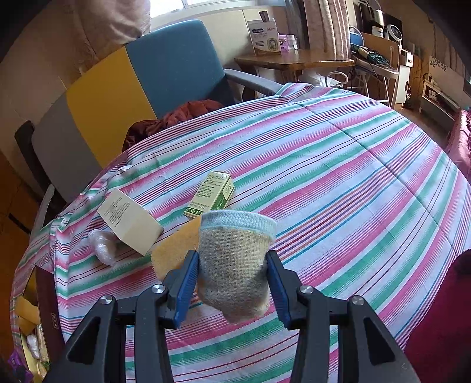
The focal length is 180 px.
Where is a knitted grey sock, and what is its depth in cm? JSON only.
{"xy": [234, 239], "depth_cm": 10.8}
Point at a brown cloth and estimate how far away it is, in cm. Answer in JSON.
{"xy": [143, 129], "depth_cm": 50.3}
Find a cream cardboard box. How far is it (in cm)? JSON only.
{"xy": [129, 221], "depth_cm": 19.5}
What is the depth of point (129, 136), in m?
0.506
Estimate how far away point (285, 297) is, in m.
0.074
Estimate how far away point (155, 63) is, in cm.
56.0
